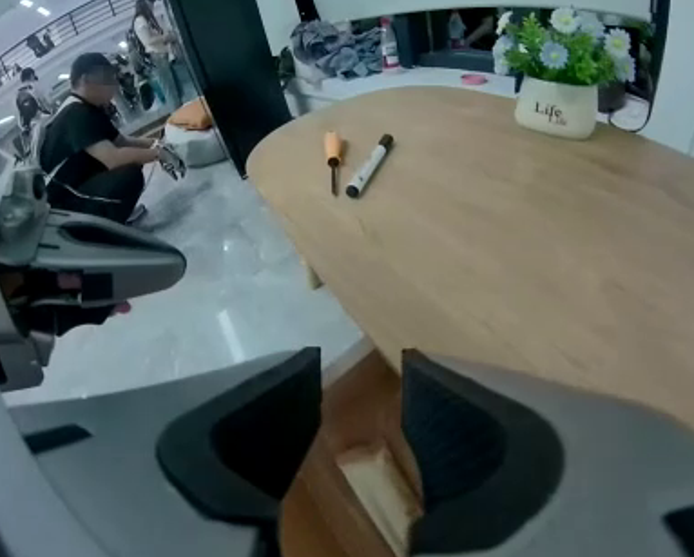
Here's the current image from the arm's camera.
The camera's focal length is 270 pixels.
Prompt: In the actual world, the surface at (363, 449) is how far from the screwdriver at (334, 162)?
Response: 34.7 cm

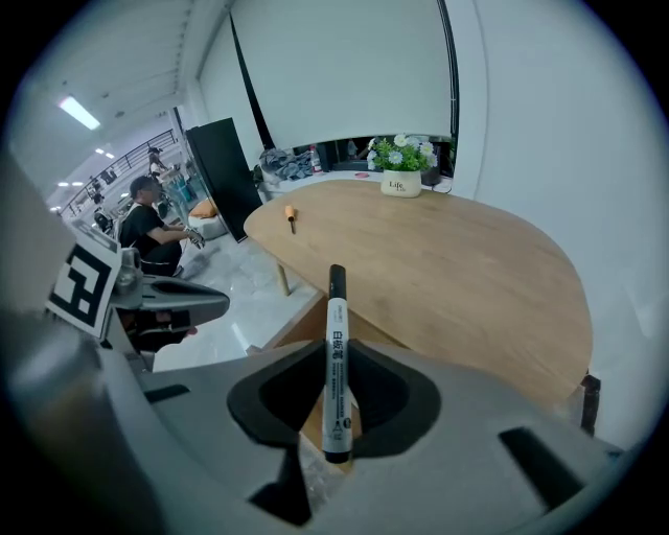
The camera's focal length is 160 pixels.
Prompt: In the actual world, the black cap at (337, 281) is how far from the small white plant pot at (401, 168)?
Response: 42.0 cm

